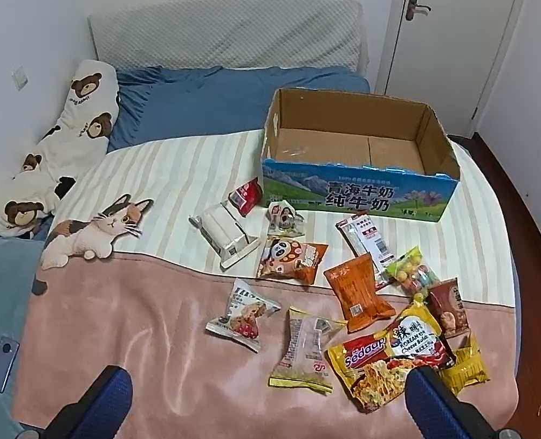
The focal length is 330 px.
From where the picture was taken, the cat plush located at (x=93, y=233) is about 51.8 centimetres away.
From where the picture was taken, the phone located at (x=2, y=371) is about 59.4 centimetres away.
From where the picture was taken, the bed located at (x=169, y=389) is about 38.3 centimetres away.
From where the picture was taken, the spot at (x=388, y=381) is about 36.7 centimetres away.
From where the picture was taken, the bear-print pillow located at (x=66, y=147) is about 122.7 centimetres away.
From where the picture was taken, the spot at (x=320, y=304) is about 46.1 centimetres away.
